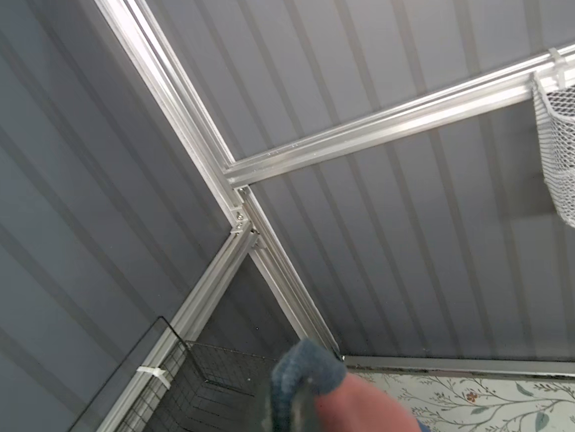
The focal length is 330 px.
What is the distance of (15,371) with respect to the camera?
30.3 cm

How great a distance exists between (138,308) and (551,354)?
2.163 feet

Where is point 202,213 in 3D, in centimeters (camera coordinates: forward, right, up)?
(53.3, -13.7, 0.4)

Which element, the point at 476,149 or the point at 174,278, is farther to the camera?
the point at 174,278

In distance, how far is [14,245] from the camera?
31.7 centimetres

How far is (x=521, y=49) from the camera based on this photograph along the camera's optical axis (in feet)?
1.15

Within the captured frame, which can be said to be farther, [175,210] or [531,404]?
[531,404]

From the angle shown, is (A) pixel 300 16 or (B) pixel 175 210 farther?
(B) pixel 175 210

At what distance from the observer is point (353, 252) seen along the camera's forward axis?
591mm

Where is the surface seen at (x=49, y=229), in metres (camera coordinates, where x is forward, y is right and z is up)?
(0.345, -0.249, -0.013)

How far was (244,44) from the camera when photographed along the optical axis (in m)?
0.44

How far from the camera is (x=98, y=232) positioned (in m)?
0.39

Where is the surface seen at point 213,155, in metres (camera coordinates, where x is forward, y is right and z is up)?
(0.542, -0.121, 0.093)

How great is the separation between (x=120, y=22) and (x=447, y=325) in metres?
0.69

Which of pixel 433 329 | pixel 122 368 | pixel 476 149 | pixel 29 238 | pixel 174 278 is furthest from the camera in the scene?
pixel 433 329

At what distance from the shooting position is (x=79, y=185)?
0.38 meters

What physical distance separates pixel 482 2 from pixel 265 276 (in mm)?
497

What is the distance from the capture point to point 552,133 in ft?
0.97

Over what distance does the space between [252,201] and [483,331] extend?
45.7 centimetres

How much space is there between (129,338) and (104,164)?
0.20 metres

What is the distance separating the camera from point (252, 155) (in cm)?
54.5

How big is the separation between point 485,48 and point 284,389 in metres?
0.40

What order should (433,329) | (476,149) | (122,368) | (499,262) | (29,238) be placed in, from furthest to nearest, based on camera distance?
1. (433,329)
2. (499,262)
3. (476,149)
4. (122,368)
5. (29,238)
